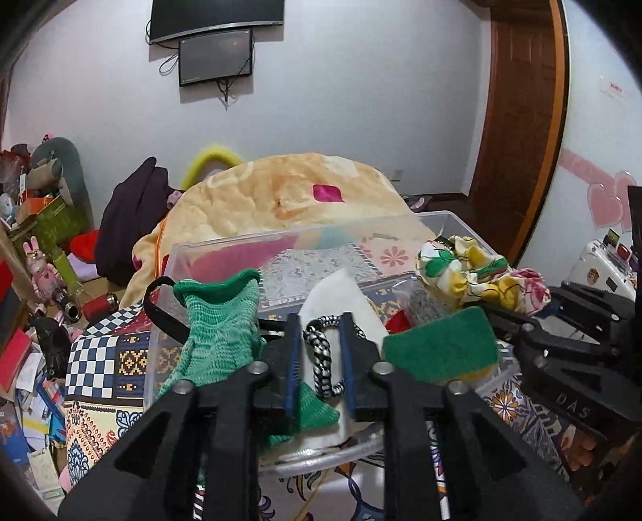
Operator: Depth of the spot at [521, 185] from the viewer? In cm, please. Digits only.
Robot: 136.9
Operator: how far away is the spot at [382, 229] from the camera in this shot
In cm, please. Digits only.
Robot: 21.7
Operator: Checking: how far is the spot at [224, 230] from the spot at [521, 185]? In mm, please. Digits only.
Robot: 2010
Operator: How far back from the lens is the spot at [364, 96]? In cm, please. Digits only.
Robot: 130.2
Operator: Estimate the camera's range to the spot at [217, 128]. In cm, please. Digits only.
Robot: 116.3
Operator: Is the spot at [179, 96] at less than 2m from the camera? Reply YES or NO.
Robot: YES
